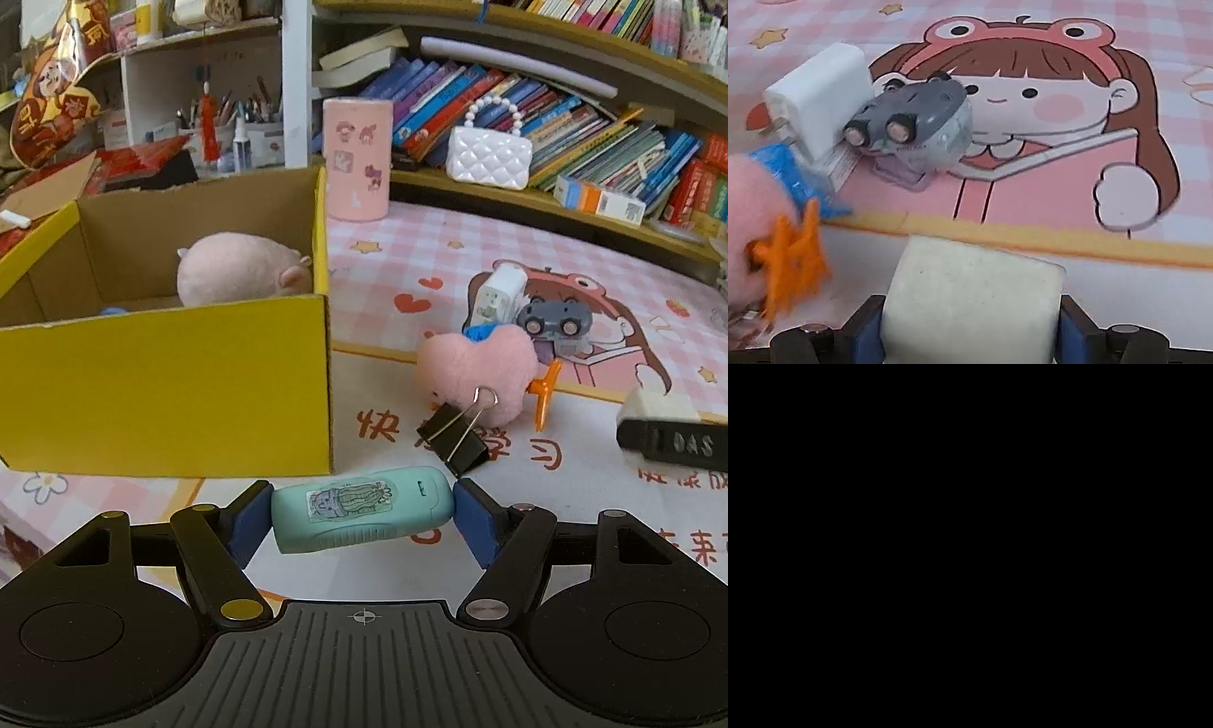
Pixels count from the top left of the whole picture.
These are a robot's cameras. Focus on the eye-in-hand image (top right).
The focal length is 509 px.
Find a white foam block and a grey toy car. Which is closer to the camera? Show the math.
White foam block: at (975, 332), depth ≈ 11.5 cm
Grey toy car: at (917, 118), depth ≈ 22.1 cm
Comparison: 11.5 < 22.1
Closer: white foam block
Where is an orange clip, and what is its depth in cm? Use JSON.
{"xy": [792, 260], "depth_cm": 18.9}
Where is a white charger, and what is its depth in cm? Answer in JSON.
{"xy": [822, 104], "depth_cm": 24.4}
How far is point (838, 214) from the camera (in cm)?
25.0
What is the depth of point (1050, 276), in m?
0.122
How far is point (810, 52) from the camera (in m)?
0.377
